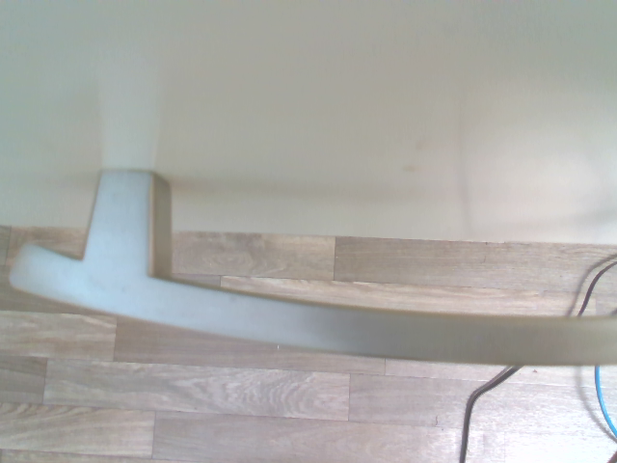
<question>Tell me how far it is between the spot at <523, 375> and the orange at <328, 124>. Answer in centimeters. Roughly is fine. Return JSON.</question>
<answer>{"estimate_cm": null}</answer>
<question>How far does the camera sit from the plank floor at <241, 394> (centimeters)? Roughly is fine. Return JSON.</question>
<answer>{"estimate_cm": 83}</answer>
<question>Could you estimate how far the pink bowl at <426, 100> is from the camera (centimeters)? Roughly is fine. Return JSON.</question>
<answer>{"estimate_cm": null}</answer>
